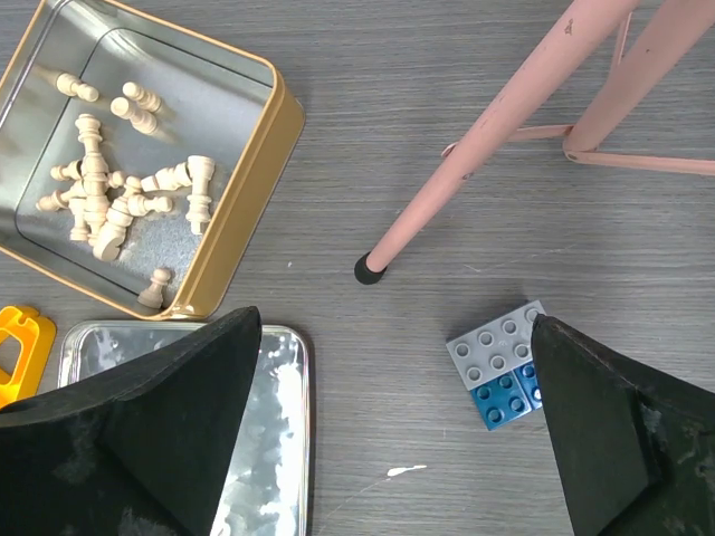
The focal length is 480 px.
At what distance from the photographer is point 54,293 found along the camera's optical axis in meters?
0.39

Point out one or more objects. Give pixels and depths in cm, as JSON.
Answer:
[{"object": "grey-and-blue studded plastic brick", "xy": [501, 366], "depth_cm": 28.6}, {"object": "pink metal stand", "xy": [484, 145], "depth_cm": 17.4}, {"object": "gold rectangular metal tin", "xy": [244, 195], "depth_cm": 33.0}]

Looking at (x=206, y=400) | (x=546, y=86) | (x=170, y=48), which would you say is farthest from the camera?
(x=170, y=48)

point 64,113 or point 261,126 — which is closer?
point 261,126

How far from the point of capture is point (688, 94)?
31.5 centimetres

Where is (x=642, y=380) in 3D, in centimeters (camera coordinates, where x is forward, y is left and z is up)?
(8.7, -5.5, -2.2)

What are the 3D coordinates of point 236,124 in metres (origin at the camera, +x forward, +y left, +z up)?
(0.374, 0.091, 0.108)

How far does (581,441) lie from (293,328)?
266 mm

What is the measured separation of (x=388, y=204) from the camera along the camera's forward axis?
1.140 ft

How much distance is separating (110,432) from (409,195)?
11.32 inches

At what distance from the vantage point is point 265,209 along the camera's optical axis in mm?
366

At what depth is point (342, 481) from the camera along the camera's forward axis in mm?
335

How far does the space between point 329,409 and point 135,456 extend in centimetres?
26.4

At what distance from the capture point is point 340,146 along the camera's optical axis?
1.176ft

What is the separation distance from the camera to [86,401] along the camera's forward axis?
3.30 inches

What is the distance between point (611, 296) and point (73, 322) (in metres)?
0.40

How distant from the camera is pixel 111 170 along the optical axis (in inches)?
15.36

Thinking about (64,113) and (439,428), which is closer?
(439,428)
